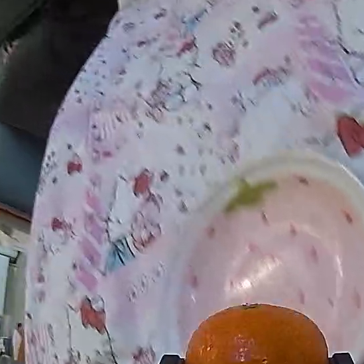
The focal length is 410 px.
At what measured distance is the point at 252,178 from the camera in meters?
0.320

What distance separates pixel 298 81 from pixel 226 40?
0.170 meters

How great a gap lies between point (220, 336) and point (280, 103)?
0.266 m

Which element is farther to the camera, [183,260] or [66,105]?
[66,105]

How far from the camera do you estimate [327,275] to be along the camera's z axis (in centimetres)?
25.2

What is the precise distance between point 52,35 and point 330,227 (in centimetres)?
95.7

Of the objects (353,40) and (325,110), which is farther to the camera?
(353,40)

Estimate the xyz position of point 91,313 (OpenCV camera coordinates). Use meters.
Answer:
(-0.100, 0.136, 0.416)

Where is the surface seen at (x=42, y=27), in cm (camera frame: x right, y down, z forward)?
(-38.4, -42.3, 100.9)

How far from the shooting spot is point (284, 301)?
0.270 meters

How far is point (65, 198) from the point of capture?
0.559 m

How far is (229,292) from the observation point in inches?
12.39

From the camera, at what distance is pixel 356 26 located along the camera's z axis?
30.9 centimetres

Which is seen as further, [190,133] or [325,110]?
[190,133]

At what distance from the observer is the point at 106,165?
0.542m

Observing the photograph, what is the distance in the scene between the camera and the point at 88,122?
61.3cm

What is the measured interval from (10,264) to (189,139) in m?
2.665
